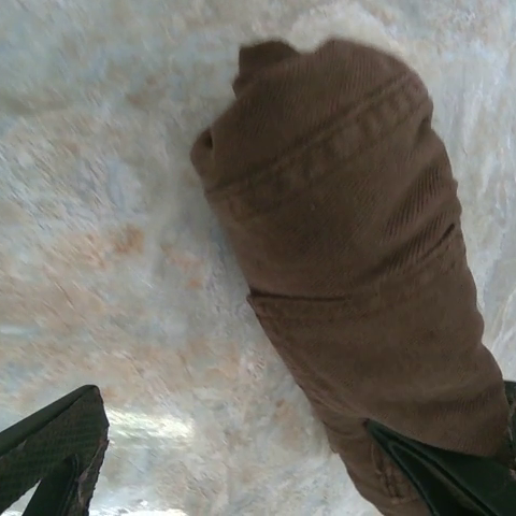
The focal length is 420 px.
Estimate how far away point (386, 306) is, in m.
0.14
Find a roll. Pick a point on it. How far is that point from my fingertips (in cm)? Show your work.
Where the fingertips would meet: at (307, 407), depth: about 9.6 cm
Roll: at (356, 247), depth: about 13.1 cm
Ahead = object depth - fingertip depth = 13.1 - 9.6 = 3.5 cm
Right of the fingertips: about 1.6 cm
Down from the fingertips: about -3.7 cm
Distance = sqrt(ahead^2 + right^2 + down^2) = sqrt(3.5^2 + 1.6^2 + (-3.7)^2) = 5.3 cm
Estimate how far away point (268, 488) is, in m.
0.22
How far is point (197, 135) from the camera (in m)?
0.19
